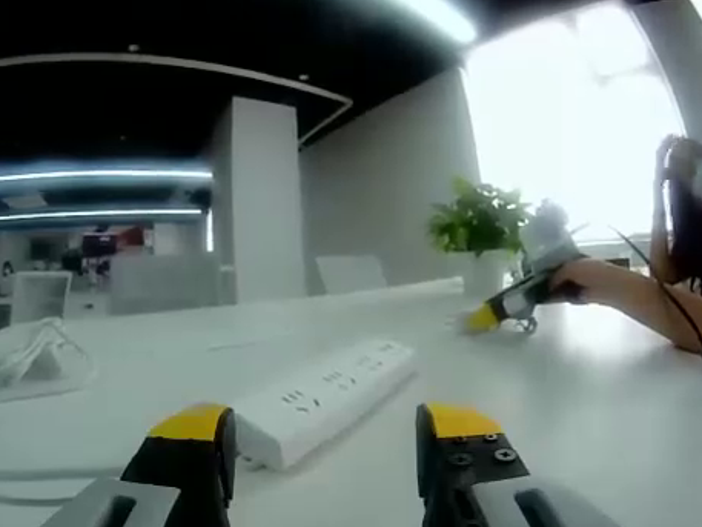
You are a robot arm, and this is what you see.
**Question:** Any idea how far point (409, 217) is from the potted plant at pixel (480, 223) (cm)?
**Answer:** Around 170.9 cm.

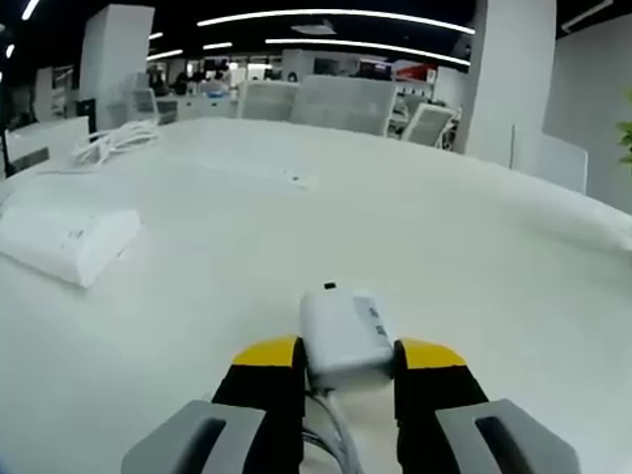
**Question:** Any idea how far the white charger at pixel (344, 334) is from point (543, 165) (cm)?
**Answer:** Around 106.4 cm.

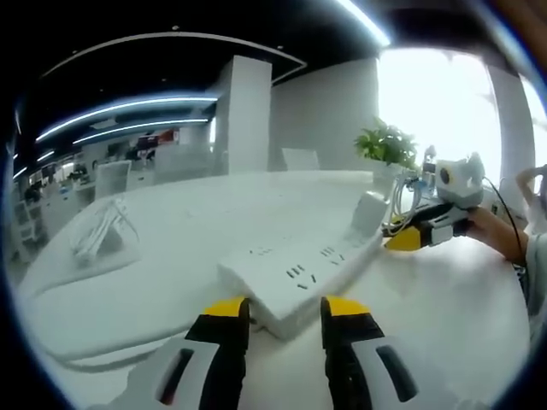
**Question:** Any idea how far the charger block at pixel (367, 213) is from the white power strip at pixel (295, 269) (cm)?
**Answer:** Around 11.6 cm.

